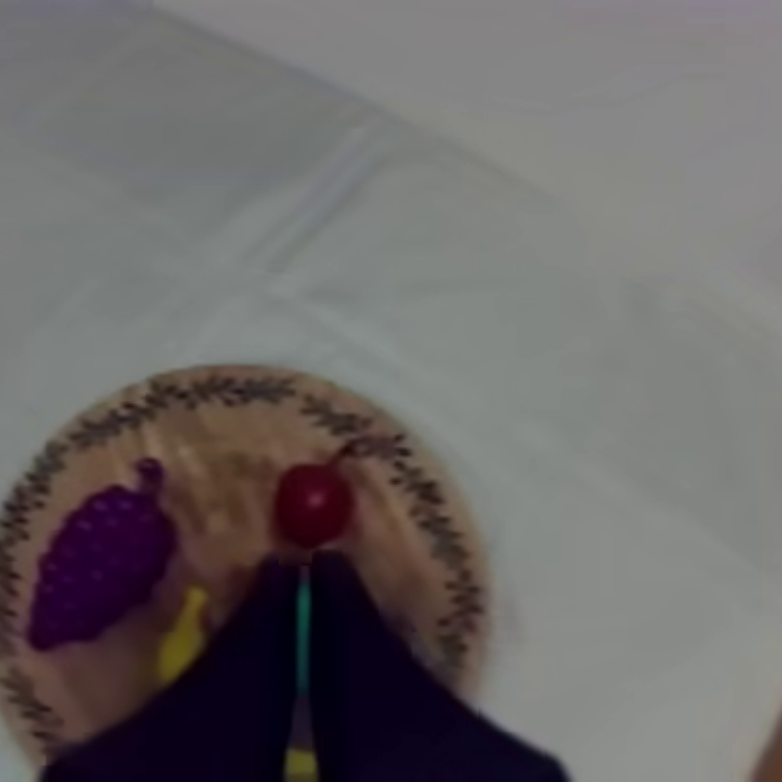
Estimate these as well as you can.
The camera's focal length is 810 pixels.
- To get rid of the grapes at pixel (102, 568) with a single half-width crop, which side should I cut away, right or left?
[1] right
[2] left
- 2
- If the grapes at pixel (102, 568) were turned to face the small red fruit at pixel (313, 502), would it be facing to the right or left in the photo?
[1] left
[2] right
- 2
